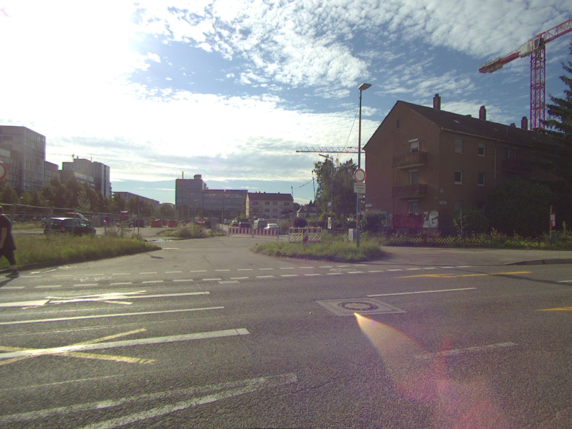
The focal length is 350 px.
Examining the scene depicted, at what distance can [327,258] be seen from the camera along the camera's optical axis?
1424 centimetres

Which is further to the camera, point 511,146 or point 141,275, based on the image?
point 511,146

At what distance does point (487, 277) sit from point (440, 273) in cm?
113

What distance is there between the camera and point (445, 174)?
32383mm

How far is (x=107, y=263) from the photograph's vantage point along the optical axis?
1185cm

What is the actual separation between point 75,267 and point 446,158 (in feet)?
101

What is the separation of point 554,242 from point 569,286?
15252 millimetres

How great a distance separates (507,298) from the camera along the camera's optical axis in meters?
6.97

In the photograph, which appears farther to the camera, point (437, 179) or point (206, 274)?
point (437, 179)

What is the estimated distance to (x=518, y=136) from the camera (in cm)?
4143

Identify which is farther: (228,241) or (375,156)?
(375,156)

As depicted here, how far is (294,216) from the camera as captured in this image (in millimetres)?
44845

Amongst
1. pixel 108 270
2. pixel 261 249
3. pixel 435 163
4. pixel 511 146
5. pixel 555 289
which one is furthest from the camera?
pixel 511 146

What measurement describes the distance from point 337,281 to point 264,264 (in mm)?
4201

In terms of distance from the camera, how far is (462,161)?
3355cm

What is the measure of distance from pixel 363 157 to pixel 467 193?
11.0 metres

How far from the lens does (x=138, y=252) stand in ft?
54.1

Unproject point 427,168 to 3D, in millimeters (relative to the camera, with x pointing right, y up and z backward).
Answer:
(12772, 3989, -32602)

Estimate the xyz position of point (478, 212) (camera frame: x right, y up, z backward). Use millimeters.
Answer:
(15081, 143, -28396)

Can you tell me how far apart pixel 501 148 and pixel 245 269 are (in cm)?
3802

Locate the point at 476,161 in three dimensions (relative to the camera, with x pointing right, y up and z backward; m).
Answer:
(18.21, 4.90, -34.62)

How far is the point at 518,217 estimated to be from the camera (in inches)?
1153

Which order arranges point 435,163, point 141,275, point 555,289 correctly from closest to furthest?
point 555,289, point 141,275, point 435,163
